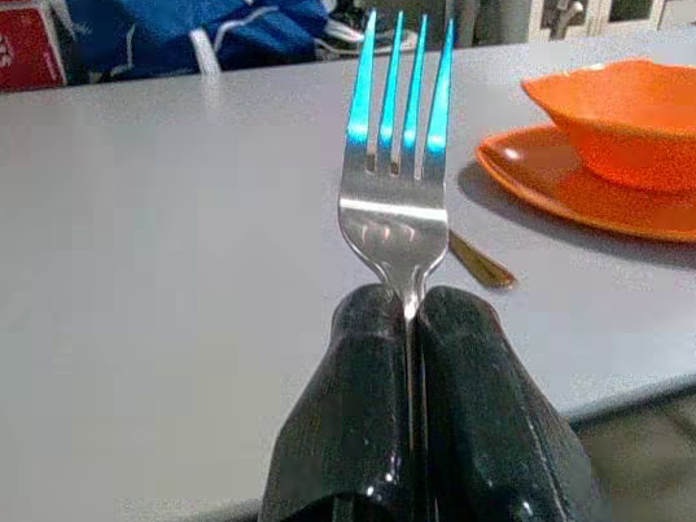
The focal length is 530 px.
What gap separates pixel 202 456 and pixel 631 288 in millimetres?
227

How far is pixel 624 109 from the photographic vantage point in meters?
0.423

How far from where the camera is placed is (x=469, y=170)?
411 mm

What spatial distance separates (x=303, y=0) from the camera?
33.26 inches

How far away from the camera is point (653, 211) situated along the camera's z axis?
0.330 metres

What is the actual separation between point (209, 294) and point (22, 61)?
2.140 feet

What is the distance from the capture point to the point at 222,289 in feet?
0.952

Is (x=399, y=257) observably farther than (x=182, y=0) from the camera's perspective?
No

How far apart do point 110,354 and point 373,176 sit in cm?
18.3

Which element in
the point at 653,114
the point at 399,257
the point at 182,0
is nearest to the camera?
the point at 399,257

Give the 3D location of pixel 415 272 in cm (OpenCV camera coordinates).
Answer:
(1.4, 0.3, 11.2)

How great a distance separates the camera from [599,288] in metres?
0.273

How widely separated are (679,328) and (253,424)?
20.2 centimetres

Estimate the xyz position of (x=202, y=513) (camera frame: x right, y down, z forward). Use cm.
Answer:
(-4.9, 8.5, 17.7)

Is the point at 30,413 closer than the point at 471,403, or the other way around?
the point at 471,403

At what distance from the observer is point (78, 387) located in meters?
0.231

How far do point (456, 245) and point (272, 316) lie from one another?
12.0 centimetres

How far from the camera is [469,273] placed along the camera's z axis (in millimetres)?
291

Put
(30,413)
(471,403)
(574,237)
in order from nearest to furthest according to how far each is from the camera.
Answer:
(471,403) → (30,413) → (574,237)

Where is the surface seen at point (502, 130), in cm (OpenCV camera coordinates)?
(14.3, -12.1, 48.3)

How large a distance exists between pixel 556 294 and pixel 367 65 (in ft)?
0.586

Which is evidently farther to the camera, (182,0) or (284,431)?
(182,0)

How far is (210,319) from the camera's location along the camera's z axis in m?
0.268
